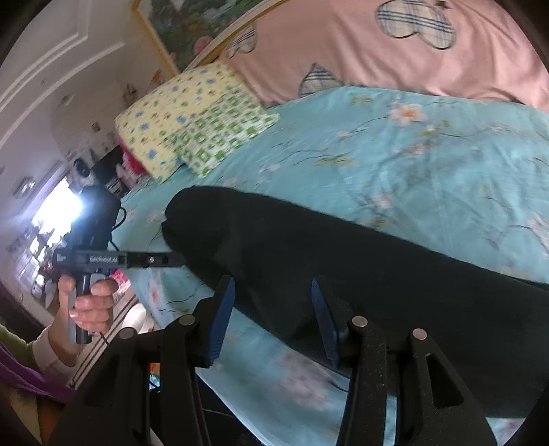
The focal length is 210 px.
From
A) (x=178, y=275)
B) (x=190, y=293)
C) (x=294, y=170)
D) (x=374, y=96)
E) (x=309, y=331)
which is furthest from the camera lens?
(x=374, y=96)

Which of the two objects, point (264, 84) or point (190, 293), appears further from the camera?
point (264, 84)

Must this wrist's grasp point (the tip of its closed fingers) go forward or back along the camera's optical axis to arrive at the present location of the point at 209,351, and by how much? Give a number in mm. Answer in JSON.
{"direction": "back", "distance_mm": 64}

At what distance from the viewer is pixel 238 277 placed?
0.244 metres

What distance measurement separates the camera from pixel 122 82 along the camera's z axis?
185.9 cm

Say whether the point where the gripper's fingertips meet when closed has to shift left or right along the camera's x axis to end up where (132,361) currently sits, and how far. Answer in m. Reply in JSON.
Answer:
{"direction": "left", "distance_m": 0.050}

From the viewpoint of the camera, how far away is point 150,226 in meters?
0.526

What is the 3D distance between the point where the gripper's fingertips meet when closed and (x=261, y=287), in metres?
0.093

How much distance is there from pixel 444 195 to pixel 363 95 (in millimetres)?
429

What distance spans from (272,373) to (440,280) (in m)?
0.158

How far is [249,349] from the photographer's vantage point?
18.0 centimetres

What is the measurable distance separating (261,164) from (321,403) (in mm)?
470

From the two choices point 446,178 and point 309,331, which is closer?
point 309,331

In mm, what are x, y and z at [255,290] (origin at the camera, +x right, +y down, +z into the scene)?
(-17, 70, 219)

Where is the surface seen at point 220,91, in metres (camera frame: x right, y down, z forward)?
(-0.196, -0.516, 0.680)

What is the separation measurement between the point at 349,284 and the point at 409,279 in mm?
53

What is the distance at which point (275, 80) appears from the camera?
0.623 meters

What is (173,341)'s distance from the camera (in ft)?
0.204

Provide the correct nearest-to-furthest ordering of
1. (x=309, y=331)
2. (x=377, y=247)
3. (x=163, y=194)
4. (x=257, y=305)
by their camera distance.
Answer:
1. (x=309, y=331)
2. (x=377, y=247)
3. (x=257, y=305)
4. (x=163, y=194)

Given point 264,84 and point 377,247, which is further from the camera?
point 264,84

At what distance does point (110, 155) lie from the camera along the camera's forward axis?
6.924 feet

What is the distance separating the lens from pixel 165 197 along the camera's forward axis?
0.630 m

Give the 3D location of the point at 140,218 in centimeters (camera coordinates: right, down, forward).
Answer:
(-41.6, -2.2, 58.2)

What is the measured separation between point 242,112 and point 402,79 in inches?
20.39

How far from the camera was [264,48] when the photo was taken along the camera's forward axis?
0.534m

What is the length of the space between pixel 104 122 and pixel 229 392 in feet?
11.192

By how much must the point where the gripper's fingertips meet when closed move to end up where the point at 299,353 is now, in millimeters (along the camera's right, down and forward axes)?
(22, 71, 25)
